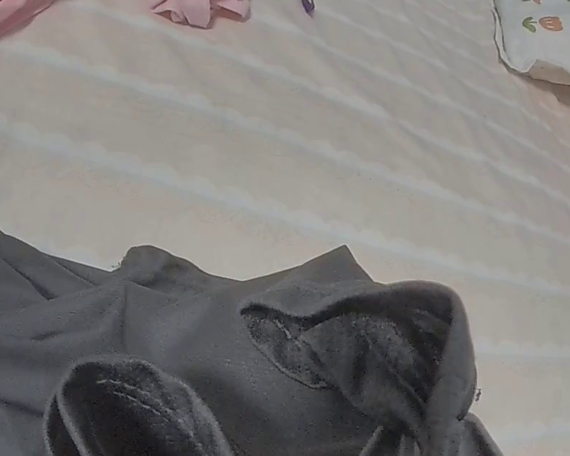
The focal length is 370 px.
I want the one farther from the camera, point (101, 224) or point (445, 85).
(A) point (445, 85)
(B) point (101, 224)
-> A
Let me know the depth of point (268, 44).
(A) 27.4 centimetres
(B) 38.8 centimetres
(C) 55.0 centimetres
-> B
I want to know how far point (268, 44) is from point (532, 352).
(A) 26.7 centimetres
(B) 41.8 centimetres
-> B
